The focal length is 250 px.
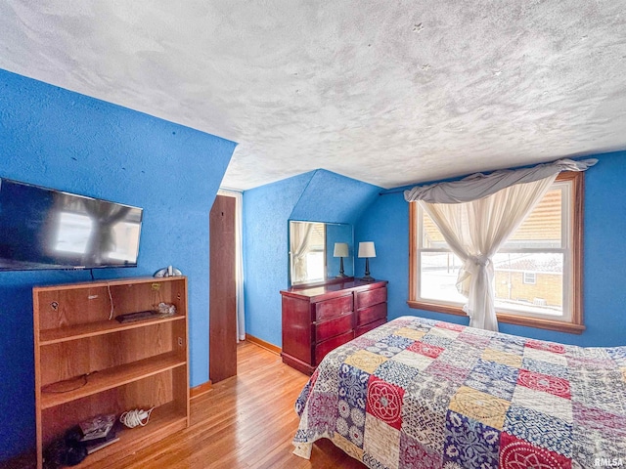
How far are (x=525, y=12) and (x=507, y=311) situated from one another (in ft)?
9.76

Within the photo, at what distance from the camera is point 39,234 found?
57.0 inches

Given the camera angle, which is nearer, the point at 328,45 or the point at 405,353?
the point at 328,45

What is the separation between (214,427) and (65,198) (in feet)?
6.35

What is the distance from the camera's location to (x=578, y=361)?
5.73ft

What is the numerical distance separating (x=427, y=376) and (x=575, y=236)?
7.58 feet

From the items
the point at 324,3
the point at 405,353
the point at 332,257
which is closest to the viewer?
the point at 324,3

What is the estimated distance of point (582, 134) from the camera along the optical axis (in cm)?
198

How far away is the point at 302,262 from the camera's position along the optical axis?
3.43 m

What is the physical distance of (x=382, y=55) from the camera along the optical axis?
1.13 meters

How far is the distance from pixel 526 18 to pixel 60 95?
224cm

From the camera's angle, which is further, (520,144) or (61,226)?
(520,144)

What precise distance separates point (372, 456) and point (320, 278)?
2.26 m

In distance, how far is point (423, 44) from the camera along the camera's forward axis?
107 centimetres

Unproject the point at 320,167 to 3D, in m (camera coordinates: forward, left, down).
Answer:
(2.79, -0.08, -0.74)

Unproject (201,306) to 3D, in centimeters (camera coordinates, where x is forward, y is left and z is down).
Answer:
(245, 108, 70)

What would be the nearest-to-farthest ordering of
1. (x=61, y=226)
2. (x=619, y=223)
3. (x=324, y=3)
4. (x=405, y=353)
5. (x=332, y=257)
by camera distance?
(x=324, y=3), (x=61, y=226), (x=405, y=353), (x=619, y=223), (x=332, y=257)

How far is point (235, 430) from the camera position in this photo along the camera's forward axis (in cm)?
196

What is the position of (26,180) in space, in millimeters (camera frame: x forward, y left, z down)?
(1508, 1709, -324)

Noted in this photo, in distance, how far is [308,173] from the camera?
289 centimetres

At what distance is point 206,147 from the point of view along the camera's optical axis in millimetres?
2025

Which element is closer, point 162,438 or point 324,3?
point 324,3

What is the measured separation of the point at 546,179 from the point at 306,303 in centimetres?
281
